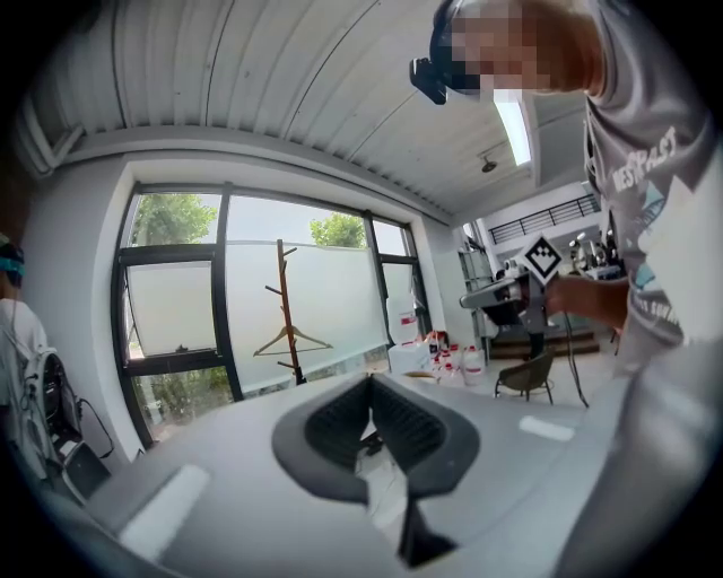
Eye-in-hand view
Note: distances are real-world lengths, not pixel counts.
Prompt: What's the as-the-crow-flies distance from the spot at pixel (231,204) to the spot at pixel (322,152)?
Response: 1.04 metres

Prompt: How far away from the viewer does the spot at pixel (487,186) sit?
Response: 2.27 metres

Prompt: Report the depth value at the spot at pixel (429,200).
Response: 2.68 metres

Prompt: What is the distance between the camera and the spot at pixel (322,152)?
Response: 1.45 metres

